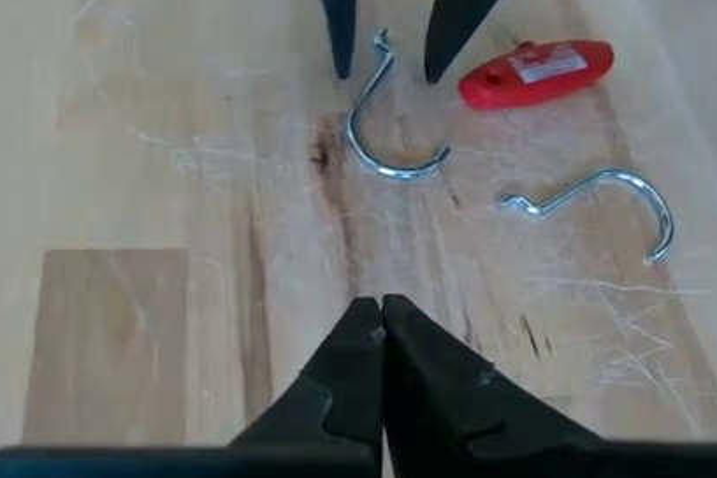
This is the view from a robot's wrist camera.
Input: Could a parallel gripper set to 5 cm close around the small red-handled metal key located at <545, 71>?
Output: Yes
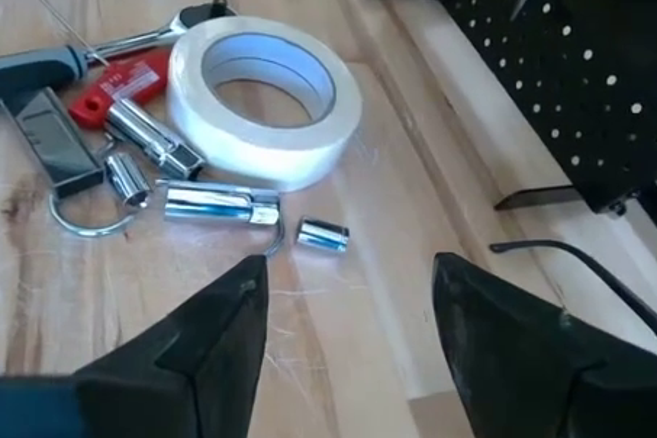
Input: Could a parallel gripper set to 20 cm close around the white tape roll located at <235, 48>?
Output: Yes
